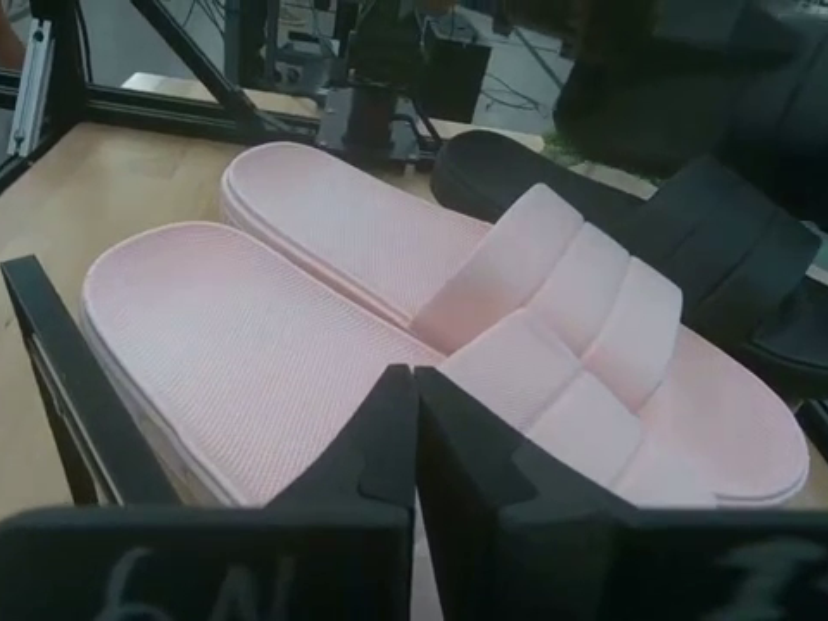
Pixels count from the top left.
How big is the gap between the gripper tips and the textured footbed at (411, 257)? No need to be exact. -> About 0.11 m
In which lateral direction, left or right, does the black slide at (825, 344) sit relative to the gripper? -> Right
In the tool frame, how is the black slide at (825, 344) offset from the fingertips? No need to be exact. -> 0.18 m right, then 0.04 m down, then 0.11 m forward
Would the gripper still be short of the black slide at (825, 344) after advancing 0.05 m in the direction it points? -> Yes
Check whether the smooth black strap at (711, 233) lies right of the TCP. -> Yes
